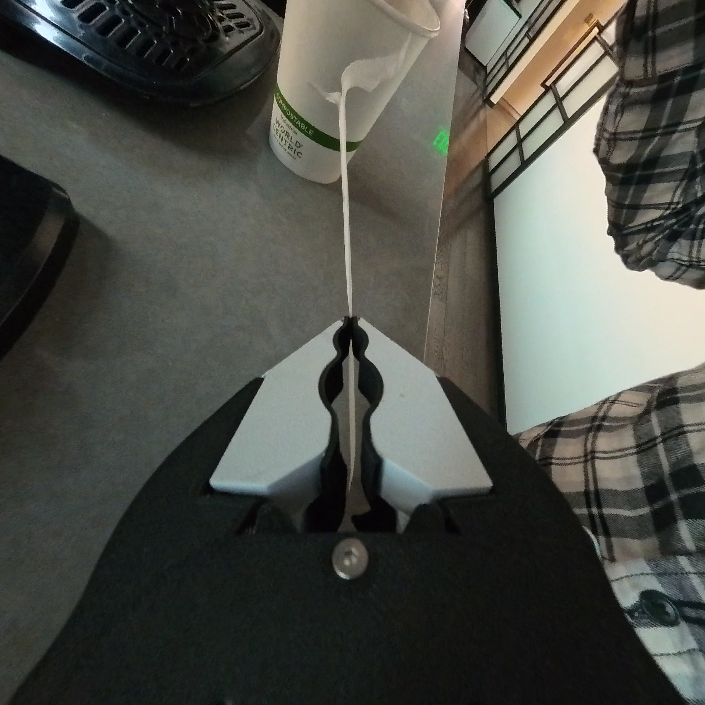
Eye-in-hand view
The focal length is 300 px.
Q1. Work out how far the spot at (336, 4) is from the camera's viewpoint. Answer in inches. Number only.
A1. 5.7

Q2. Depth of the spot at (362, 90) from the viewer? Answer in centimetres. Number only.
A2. 17.5

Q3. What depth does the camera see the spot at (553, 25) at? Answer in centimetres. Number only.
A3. 379.2

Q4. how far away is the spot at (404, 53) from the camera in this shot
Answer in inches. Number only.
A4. 6.4

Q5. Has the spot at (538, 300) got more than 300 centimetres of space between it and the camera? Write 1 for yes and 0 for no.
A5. 0

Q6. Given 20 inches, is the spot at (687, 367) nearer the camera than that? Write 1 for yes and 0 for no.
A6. 0

